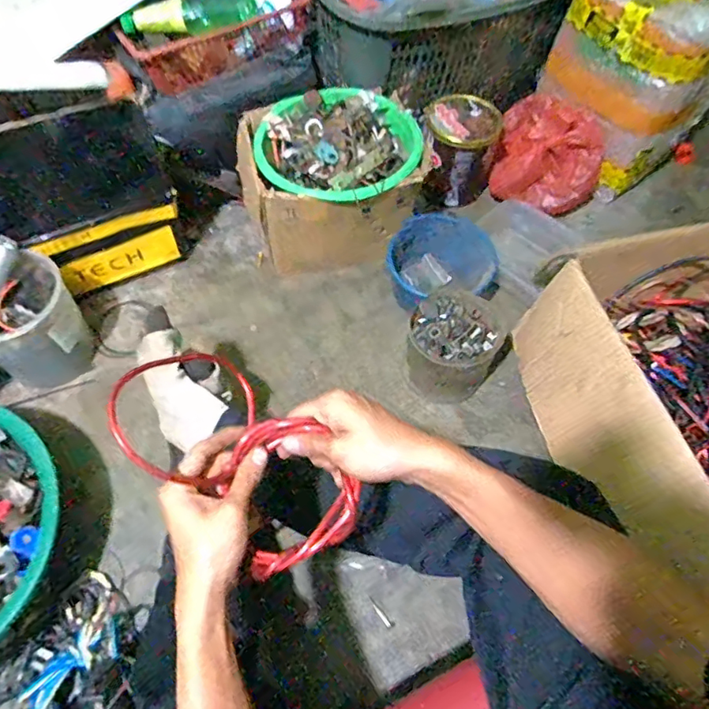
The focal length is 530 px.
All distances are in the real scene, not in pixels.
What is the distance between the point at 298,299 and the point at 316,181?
0.234 m

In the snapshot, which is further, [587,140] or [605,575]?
[587,140]

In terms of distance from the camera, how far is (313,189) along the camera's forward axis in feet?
2.766

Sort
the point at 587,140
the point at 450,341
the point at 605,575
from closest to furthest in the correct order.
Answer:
the point at 605,575, the point at 450,341, the point at 587,140

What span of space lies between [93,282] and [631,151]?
3.334ft

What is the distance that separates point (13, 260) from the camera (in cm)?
77.7

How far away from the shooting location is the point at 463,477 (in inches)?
16.10

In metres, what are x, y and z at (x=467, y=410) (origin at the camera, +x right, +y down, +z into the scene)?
(0.182, 0.092, 0.865)

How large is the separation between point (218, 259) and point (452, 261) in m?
0.444

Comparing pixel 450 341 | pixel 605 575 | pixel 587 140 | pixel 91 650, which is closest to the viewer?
pixel 605 575

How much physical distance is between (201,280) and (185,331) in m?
0.106

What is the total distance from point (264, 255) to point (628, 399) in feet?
2.195

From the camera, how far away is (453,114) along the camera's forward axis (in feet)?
3.396

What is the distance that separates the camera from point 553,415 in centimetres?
76.0

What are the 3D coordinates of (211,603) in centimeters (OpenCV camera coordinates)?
(-10.9, 19.0, 39.1)

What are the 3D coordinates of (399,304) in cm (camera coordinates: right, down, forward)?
(8.2, -9.1, 96.9)

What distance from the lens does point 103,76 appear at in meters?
0.672

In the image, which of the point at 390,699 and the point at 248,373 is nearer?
the point at 390,699

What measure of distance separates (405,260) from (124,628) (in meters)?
0.743

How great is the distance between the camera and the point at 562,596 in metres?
0.395

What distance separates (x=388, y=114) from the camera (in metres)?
0.940

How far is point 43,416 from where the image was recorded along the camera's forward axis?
74.7cm

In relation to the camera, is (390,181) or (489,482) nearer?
(489,482)
